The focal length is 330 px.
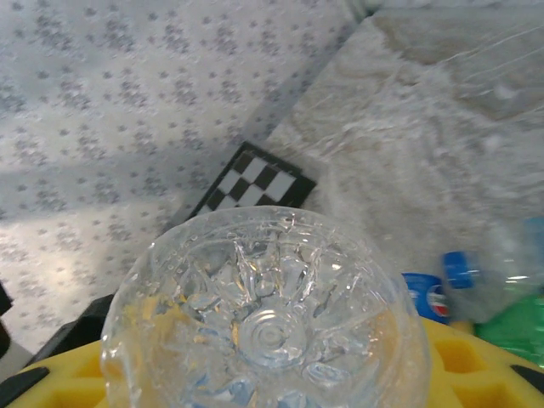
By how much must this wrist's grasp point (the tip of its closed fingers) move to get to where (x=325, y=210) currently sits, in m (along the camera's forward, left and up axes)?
(0.371, -0.073, 0.027)

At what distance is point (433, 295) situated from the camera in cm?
28.1

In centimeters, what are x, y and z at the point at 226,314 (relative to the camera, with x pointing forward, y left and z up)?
(7.6, 1.1, -2.5)

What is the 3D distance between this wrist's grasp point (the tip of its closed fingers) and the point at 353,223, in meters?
0.347

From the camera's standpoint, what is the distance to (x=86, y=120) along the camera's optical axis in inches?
20.95

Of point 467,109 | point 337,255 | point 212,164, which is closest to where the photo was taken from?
point 337,255

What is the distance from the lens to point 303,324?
75mm

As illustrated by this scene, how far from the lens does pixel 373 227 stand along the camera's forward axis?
40.3 centimetres

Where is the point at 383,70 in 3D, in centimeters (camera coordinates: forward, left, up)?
(52.5, -17.6, 21.2)

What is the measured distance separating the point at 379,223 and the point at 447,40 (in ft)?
0.961

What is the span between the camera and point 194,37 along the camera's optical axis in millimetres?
554

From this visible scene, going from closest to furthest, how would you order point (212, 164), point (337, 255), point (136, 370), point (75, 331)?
point (136, 370) → point (337, 255) → point (75, 331) → point (212, 164)

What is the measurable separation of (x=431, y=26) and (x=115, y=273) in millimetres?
723

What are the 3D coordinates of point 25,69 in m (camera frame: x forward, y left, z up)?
(0.468, 0.352, 0.193)

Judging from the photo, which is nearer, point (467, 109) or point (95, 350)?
point (95, 350)

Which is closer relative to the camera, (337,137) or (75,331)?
(75,331)

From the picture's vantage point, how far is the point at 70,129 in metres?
0.527

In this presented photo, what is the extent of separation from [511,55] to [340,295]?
0.460 metres

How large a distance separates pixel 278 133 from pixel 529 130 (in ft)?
1.285

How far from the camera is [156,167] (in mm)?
621

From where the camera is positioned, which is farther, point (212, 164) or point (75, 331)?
point (212, 164)

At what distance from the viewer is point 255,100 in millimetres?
656

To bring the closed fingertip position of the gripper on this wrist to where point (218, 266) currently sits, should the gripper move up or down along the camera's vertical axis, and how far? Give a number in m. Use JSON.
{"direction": "up", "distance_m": 0.020}

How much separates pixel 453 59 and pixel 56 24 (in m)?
0.553

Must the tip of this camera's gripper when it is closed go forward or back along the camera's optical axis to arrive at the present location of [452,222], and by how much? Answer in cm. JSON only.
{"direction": "forward", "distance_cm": 25.2}

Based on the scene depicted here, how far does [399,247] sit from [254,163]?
0.280 meters

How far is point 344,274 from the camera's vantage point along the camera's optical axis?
0.081m
